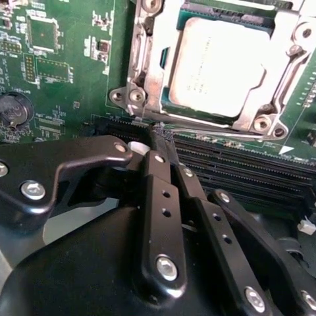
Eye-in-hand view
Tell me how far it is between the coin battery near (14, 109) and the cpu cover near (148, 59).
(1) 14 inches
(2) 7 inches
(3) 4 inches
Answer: (3) 4 inches
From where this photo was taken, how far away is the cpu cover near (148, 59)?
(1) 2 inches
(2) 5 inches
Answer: (2) 5 inches
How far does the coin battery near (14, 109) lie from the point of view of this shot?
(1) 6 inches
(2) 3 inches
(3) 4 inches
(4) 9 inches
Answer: (1) 6 inches
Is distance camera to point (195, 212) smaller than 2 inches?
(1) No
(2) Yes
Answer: (1) No
